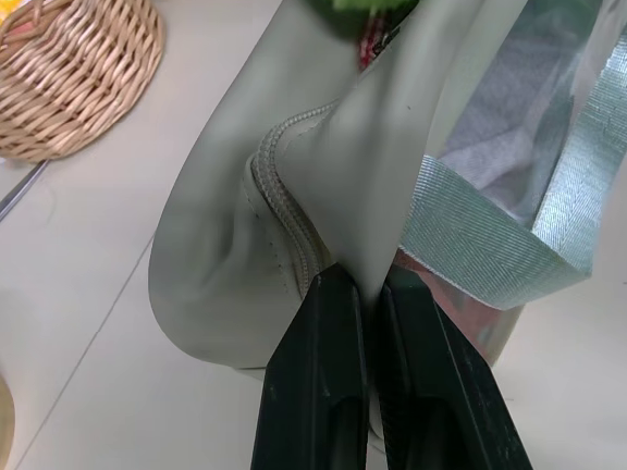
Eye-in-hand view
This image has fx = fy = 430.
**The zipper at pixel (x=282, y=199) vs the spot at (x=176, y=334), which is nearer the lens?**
The zipper at pixel (x=282, y=199) and the spot at (x=176, y=334) differ in depth, and the closer of them is the zipper at pixel (x=282, y=199).

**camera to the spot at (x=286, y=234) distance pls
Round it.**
The spot at (x=286, y=234) lies at roughly 4 in from the camera.

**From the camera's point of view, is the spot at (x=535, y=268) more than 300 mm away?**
no

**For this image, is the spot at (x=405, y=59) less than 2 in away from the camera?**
no

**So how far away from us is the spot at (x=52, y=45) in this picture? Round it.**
In camera coordinates, the spot at (x=52, y=45) has a depth of 13 in.

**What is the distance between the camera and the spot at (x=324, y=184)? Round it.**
The estimated depth of the spot at (x=324, y=184) from the camera is 3 in.

